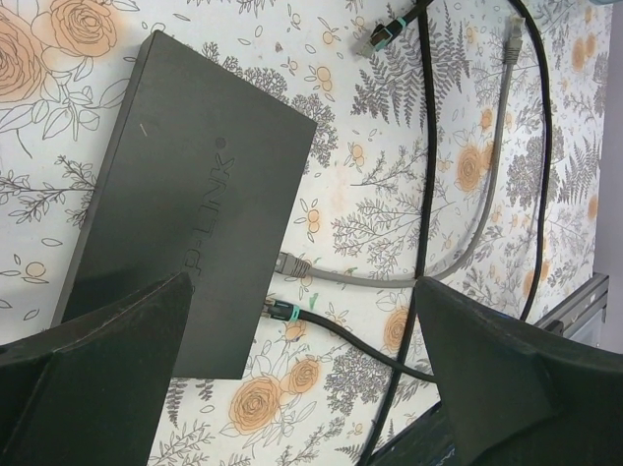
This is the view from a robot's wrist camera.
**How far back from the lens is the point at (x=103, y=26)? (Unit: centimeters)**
17.9 centimeters from the camera.

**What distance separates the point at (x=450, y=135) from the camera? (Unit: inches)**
Looks like 14.0 inches.

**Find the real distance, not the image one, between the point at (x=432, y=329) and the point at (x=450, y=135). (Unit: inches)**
About 10.6 inches, straight-line.

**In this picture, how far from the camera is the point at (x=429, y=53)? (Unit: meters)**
It's roughly 0.315 meters from the lens.

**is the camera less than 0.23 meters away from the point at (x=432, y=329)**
Yes

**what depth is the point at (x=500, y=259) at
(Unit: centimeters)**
44.4 centimeters.

